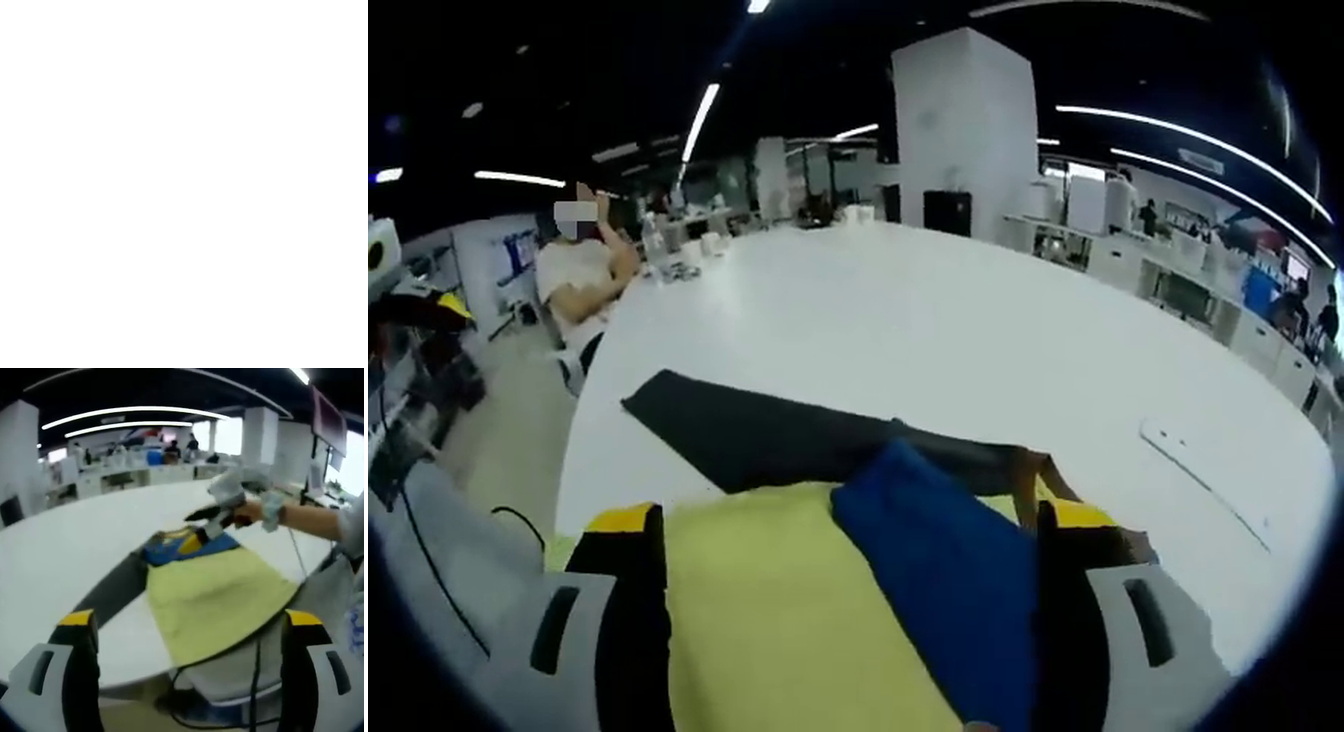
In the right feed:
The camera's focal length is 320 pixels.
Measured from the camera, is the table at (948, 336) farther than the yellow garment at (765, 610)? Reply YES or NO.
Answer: YES
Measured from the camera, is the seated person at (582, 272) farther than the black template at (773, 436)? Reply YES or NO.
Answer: YES
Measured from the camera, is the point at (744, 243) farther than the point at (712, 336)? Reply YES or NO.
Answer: YES
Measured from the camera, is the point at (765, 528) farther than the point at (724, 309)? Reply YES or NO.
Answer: NO
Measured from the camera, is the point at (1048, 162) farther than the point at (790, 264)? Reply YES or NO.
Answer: YES
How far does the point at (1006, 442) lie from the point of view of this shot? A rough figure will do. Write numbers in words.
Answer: two hundred sixty-eight millimetres
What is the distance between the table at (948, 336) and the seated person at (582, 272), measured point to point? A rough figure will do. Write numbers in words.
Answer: one thousand two hundred sixty-one millimetres
